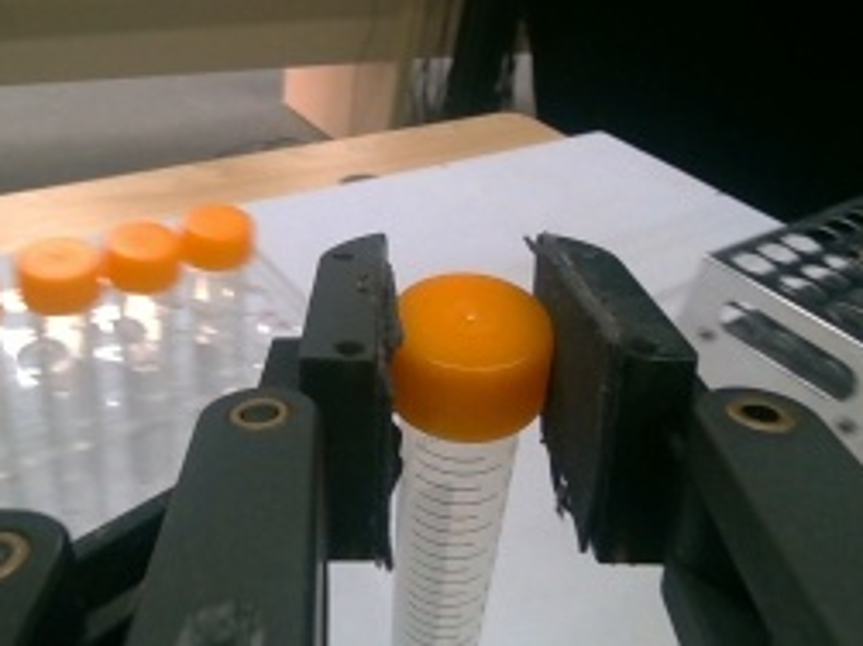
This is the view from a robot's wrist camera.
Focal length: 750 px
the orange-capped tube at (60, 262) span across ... 0.02 metres
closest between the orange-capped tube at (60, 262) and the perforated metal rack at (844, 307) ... the orange-capped tube
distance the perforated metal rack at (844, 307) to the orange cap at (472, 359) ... 0.30 metres
